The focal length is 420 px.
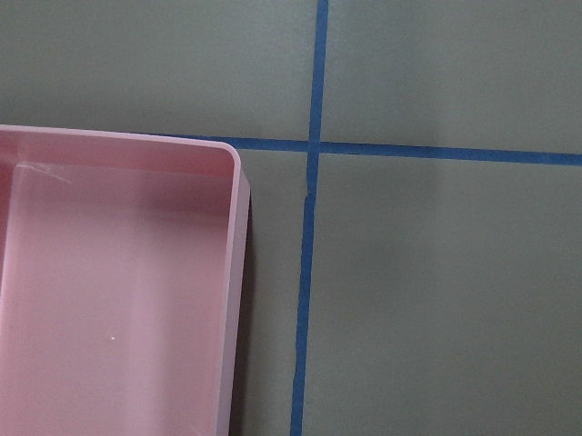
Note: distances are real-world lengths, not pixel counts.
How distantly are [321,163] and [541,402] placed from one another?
28.4cm

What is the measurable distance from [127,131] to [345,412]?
0.323 meters

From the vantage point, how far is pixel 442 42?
380 millimetres

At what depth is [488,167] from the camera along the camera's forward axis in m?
0.373

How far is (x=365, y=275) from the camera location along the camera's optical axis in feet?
1.230

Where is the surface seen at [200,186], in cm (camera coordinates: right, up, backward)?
(-8.3, 2.7, -38.2)

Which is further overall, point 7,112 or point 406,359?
point 7,112

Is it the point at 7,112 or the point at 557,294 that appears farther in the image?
the point at 7,112

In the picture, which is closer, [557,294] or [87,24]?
[557,294]

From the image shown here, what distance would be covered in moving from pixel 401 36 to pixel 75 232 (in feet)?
1.142

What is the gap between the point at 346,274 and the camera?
376mm

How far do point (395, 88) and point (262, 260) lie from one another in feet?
0.645

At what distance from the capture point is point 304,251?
1.242 feet

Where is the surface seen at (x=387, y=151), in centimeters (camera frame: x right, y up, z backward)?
(8.6, 5.9, -37.9)

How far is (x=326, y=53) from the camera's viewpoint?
1.263 feet

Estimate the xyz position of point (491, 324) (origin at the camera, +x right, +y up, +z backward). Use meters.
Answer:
(0.174, -0.095, -0.368)

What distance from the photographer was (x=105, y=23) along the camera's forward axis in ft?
1.305

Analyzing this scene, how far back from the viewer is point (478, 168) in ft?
1.226

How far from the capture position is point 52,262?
38.7 cm

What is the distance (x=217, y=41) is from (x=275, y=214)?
171 mm

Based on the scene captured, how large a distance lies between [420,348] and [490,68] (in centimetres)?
25.8
